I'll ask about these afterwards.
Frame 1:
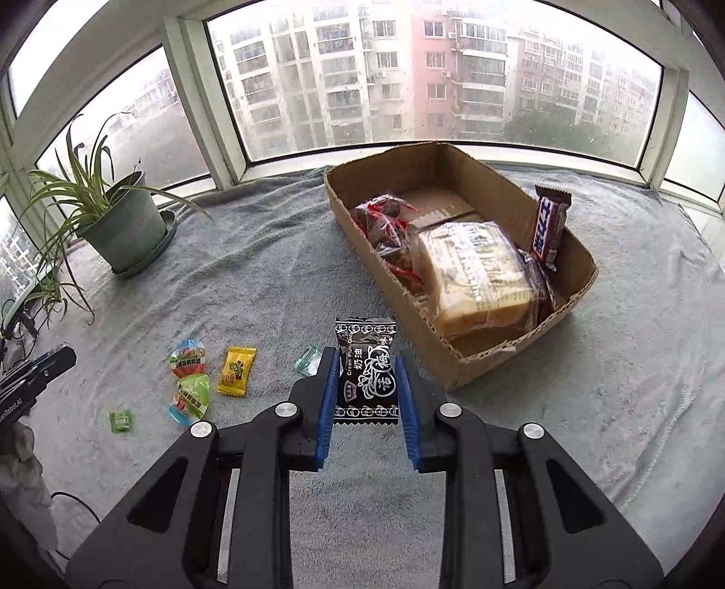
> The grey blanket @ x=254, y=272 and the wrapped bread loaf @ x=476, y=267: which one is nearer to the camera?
wrapped bread loaf
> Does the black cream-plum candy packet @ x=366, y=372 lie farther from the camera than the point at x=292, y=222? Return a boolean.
false
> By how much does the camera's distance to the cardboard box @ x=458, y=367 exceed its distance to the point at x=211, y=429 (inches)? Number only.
3.6
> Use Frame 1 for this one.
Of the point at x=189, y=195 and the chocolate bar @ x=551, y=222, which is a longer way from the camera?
point at x=189, y=195
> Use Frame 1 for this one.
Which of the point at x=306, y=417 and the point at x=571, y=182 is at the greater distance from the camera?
point at x=571, y=182
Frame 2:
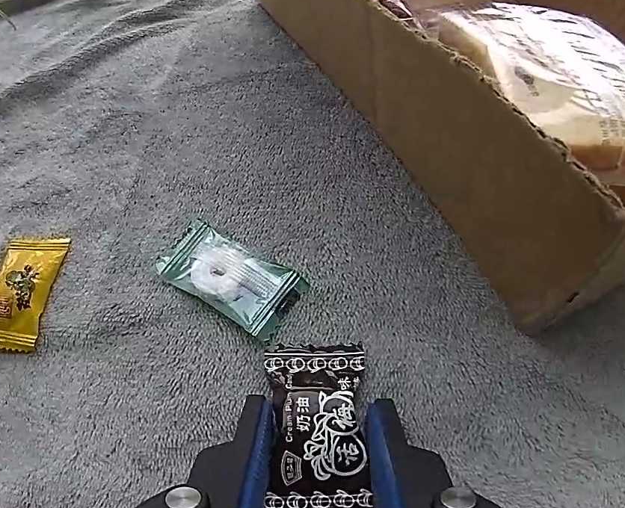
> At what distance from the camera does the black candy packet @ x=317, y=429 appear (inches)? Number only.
4.5
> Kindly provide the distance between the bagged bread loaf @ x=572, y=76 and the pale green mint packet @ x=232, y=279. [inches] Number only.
5.3
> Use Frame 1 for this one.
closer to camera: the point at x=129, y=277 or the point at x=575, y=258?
point at x=575, y=258
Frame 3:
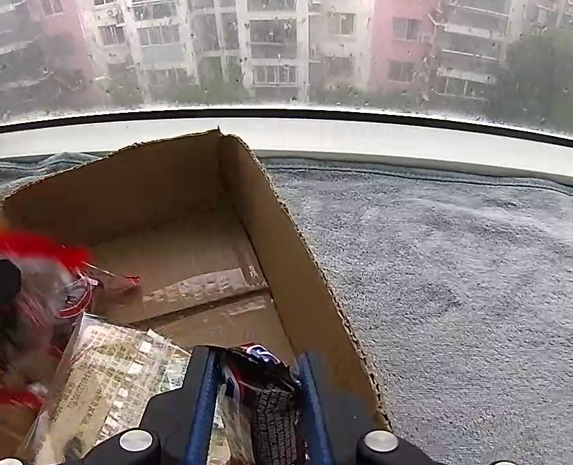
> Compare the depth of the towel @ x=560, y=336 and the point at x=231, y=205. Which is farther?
point at x=231, y=205
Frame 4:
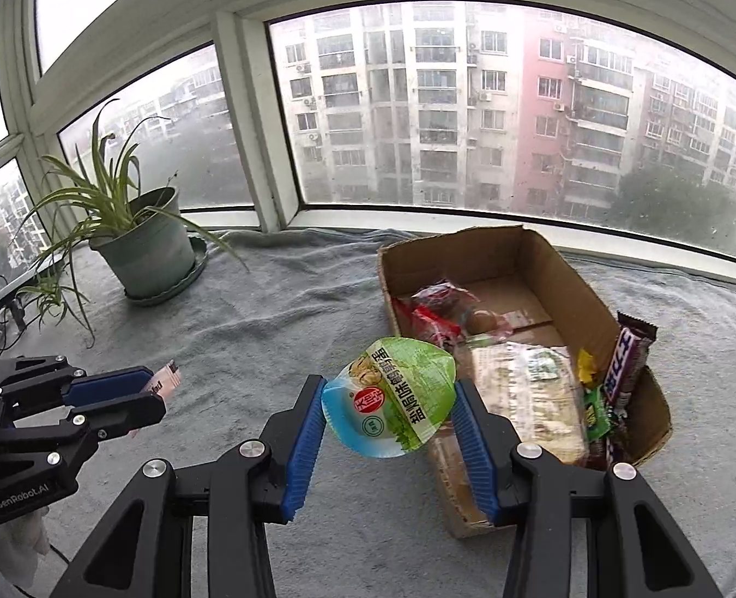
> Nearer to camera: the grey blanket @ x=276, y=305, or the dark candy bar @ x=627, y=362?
dark candy bar
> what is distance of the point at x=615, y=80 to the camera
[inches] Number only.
9.5
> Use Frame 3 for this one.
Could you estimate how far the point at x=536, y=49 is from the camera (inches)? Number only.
11.0
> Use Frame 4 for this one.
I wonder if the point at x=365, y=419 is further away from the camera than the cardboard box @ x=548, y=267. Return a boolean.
false
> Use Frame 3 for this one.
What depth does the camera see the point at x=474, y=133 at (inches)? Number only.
13.4
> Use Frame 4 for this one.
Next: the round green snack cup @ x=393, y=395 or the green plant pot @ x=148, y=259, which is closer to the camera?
round green snack cup
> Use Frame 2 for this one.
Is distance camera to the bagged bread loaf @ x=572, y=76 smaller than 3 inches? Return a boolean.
false
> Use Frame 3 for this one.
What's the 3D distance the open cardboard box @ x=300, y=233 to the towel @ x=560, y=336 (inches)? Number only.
7.3
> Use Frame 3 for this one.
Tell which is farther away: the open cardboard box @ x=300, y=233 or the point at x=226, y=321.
point at x=226, y=321
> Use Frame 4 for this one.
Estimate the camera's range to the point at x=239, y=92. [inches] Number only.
13.1
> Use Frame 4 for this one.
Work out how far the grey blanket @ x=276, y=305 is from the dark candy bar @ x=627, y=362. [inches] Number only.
13.6
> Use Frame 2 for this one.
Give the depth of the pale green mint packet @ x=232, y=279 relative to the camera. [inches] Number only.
5.7
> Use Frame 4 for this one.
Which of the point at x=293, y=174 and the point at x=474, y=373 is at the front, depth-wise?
point at x=474, y=373
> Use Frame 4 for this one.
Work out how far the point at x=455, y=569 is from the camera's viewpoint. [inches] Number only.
6.3
